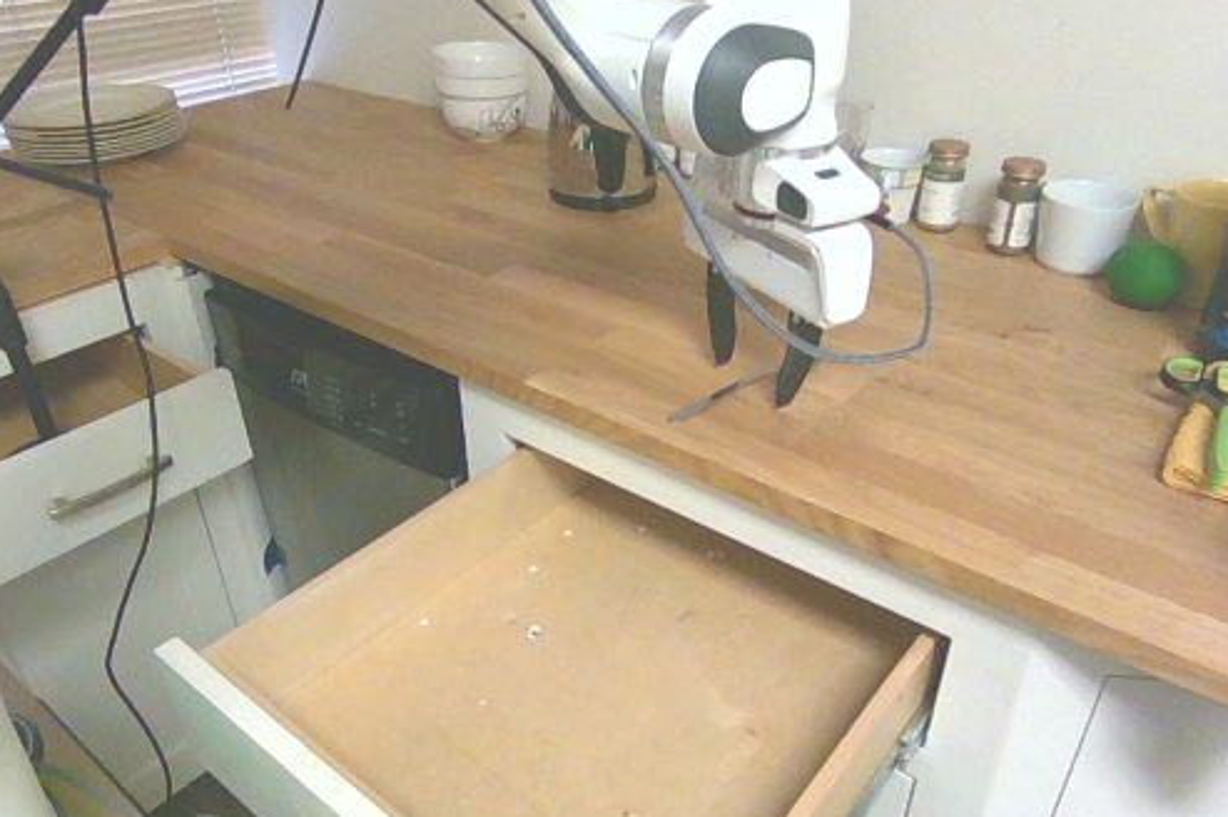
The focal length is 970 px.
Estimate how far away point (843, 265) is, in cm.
70.4
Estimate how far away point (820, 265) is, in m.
0.711
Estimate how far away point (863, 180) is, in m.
0.712
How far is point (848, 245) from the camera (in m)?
0.703
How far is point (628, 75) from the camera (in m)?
0.650
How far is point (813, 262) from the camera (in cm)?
72.7
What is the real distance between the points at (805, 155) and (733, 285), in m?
0.159
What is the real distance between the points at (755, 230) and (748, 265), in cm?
3.0
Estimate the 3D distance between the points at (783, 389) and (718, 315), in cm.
9.8
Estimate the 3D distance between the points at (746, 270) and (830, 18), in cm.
20.5
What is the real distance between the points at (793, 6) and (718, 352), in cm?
31.8
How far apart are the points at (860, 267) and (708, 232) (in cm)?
15.9
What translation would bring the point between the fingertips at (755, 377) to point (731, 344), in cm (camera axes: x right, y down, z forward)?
-1.9, -3.0, 2.1
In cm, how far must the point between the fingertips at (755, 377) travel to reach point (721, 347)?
4.3
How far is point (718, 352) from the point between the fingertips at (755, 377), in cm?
4.4
